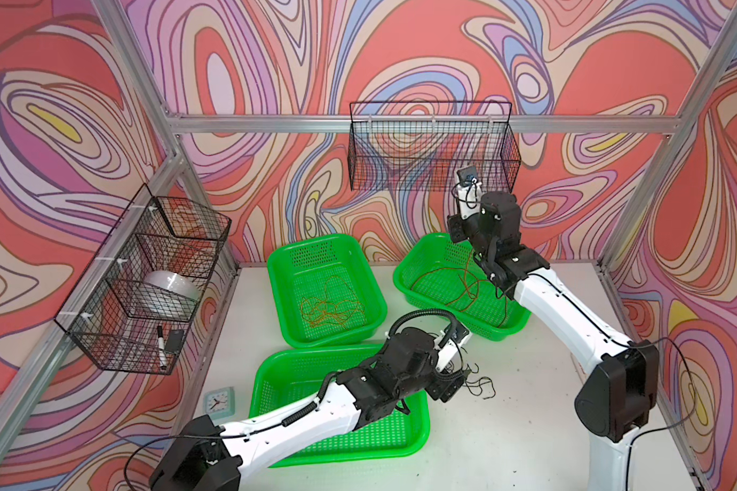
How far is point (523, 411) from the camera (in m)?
0.928
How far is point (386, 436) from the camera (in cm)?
88.3
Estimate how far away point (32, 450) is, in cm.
58.4
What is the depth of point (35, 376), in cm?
56.0
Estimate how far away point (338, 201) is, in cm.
111.0
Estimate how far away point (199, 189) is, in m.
1.039
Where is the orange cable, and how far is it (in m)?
(339, 304), 1.117 m
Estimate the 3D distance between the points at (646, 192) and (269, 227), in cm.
107.8
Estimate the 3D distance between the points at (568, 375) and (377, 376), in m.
0.599
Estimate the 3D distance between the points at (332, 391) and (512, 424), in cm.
52.9
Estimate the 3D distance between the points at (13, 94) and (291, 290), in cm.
69.9
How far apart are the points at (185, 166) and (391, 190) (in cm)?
52.4
